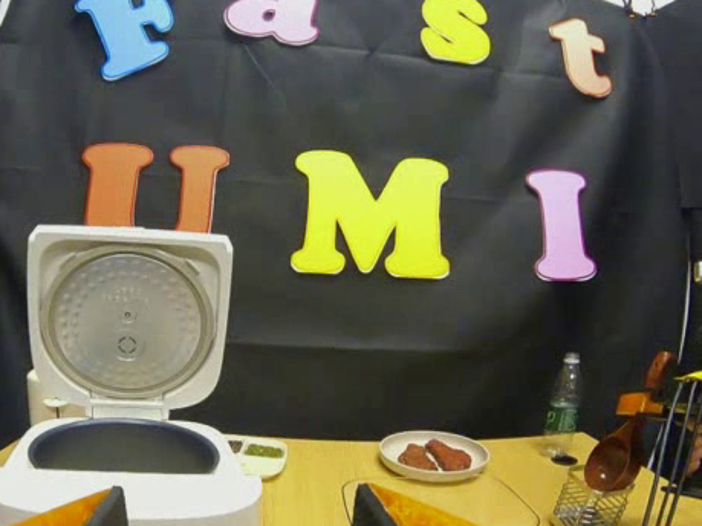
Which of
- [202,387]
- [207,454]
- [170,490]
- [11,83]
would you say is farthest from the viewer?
[11,83]

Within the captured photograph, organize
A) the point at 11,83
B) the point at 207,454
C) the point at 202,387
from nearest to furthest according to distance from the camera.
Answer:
1. the point at 207,454
2. the point at 202,387
3. the point at 11,83

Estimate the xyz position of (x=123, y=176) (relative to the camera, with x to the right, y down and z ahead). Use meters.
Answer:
(-0.465, -0.210, 0.918)

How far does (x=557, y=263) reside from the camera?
1.023m

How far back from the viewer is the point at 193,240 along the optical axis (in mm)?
497

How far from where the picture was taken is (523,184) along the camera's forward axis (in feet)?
3.413

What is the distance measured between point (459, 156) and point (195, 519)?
96.0 cm

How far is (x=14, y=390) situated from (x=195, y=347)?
628 mm

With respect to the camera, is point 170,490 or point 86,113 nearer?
point 170,490

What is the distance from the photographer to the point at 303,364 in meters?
0.951

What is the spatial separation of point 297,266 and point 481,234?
0.400 metres

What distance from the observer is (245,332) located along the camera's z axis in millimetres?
938

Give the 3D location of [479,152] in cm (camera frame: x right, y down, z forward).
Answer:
(29.3, -27.8, 104.0)

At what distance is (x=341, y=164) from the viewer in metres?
1.008

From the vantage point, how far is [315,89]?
1.011 meters

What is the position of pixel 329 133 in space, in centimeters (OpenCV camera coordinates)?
(-3.8, -31.3, 101.0)

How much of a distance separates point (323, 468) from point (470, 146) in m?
0.803

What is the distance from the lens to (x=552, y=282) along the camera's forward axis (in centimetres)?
103.0

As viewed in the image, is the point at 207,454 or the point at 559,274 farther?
the point at 559,274

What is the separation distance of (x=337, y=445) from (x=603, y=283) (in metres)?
0.731

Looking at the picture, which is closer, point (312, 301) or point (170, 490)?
point (170, 490)

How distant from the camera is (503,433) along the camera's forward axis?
1.017m

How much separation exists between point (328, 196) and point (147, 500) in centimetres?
80.4
